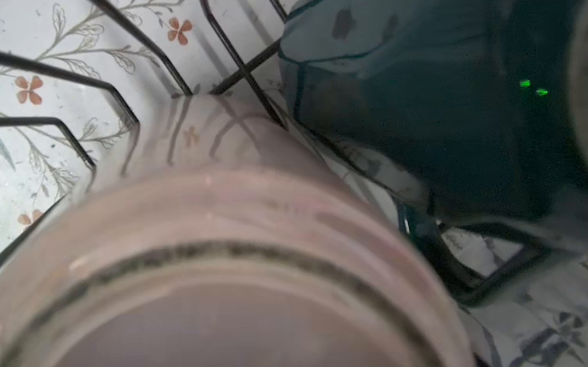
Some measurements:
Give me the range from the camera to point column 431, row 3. The z-distance from the camera to point column 431, row 3 is 8.0 centimetres.
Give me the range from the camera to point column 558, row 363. The z-distance from the camera to point column 558, row 363 is 16.8 centimetres.
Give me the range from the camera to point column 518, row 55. The z-distance from the camera to point column 518, row 55 is 6.6 centimetres.
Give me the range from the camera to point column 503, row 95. The z-distance from the camera to point column 503, row 95 is 6.9 centimetres.
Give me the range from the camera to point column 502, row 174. The z-distance from the camera to point column 502, row 174 is 7.5 centimetres.
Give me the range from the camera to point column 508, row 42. The z-distance from the camera to point column 508, row 42 is 6.7 centimetres.
